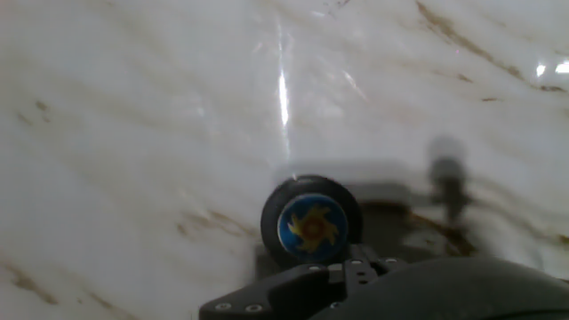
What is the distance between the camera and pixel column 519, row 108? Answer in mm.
Maybe 305 mm.
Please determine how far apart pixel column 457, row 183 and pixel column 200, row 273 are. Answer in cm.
I get 21.1 cm.
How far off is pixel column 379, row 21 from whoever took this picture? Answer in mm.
Pixel column 379, row 21 sits about 302 mm away.
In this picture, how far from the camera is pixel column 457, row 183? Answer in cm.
31.0 cm or so.
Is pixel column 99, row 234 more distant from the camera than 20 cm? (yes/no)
Yes
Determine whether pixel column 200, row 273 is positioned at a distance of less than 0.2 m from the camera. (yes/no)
No
